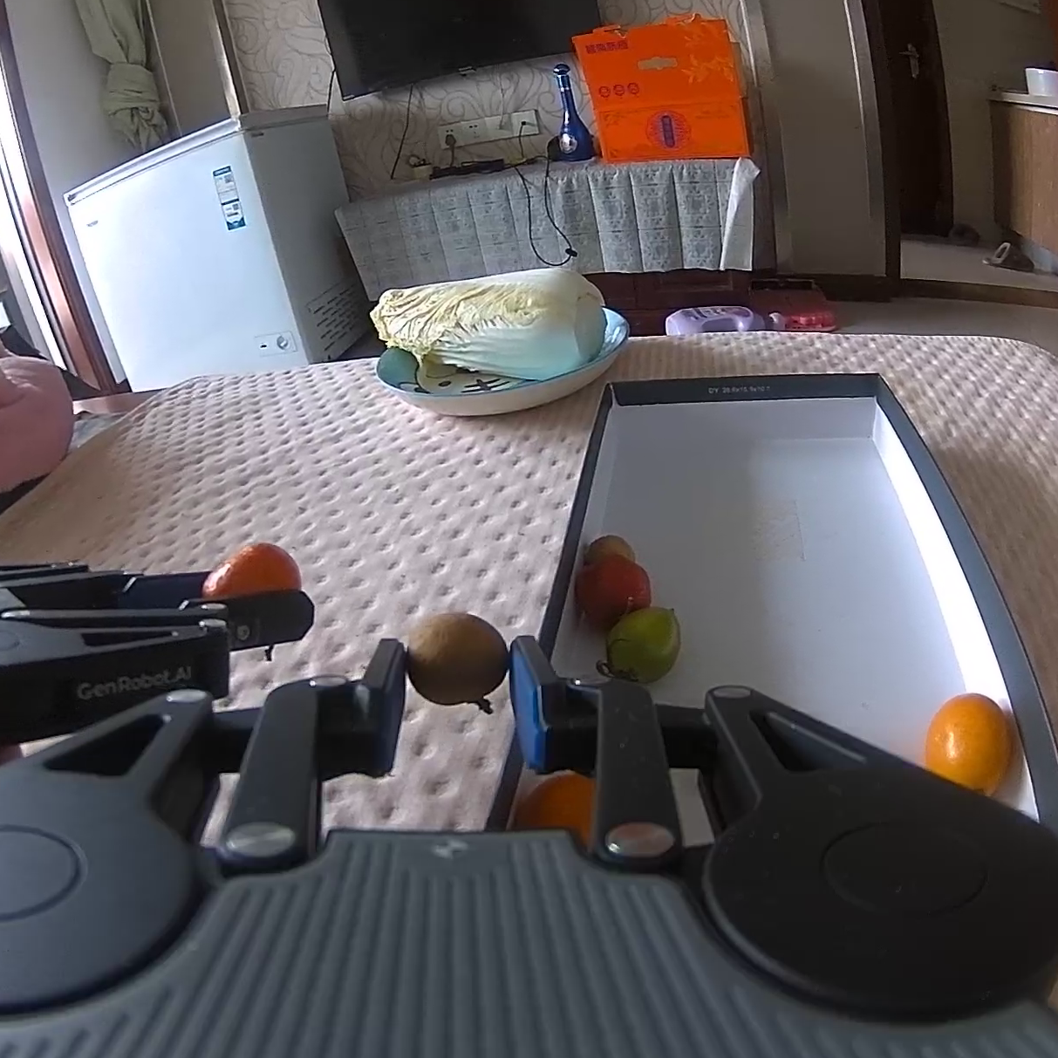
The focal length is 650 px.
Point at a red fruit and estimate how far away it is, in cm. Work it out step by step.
Position in the image: (614, 586)
Edges: (580, 608), (643, 570)
Size in the image = sqrt((643 - 580)^2 + (608 - 570)^2) = 74 px
Physical size ≈ 3.1 cm
Distance from the camera = focal length * physical size / size in the image = 650 * 3.1 / 74 = 27.2 cm
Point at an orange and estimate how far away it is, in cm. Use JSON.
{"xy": [967, 736], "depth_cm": 14.6}
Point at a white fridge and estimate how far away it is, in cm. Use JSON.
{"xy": [216, 260], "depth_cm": 181.8}
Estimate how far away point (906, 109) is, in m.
2.152
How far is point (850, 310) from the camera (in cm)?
175.1
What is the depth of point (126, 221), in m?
1.809
